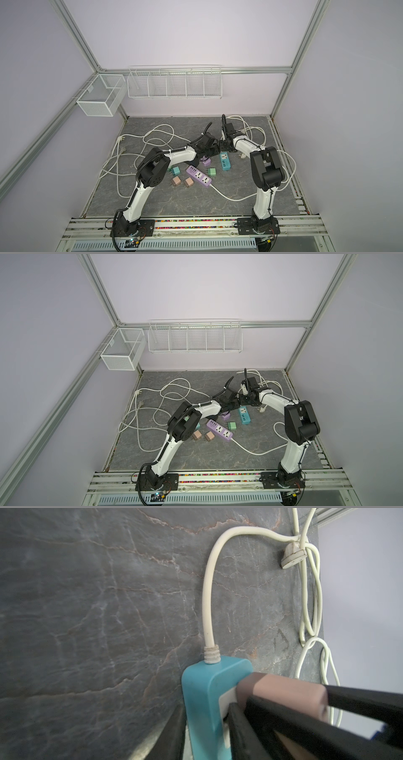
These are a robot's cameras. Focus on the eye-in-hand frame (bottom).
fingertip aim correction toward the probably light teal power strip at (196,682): Left: 0.004 m, up: 0.017 m
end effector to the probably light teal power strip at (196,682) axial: 0.009 m
